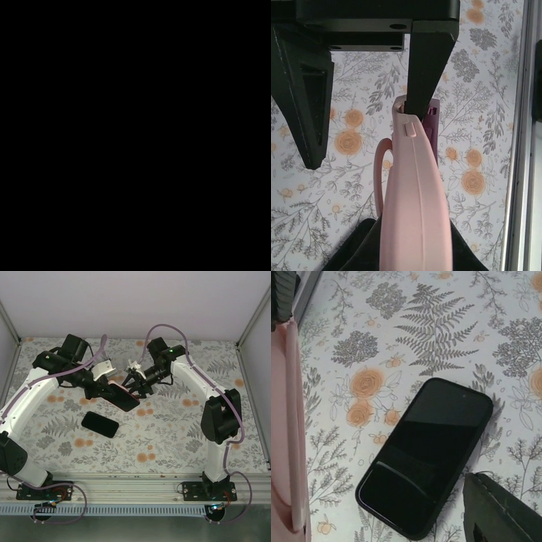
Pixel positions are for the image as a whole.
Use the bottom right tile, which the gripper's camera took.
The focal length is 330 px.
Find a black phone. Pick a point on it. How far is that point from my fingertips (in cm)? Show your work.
Where the fingertips would meet: pixel (380, 496), depth ≈ 9.5 cm
Black phone: pixel (427, 452), depth ≈ 30.5 cm
Ahead = object depth − fingertip depth = 30.5 − 9.5 = 21.0 cm
Right of the fingertips ≈ 4.8 cm
Down from the fingertips ≈ 3.5 cm
Straight-line distance = √(ahead² + right² + down²) = √(21.0² + 4.8² + 3.5²) = 21.8 cm
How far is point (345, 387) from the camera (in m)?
0.391
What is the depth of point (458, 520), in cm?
27.7
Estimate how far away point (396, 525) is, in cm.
27.9
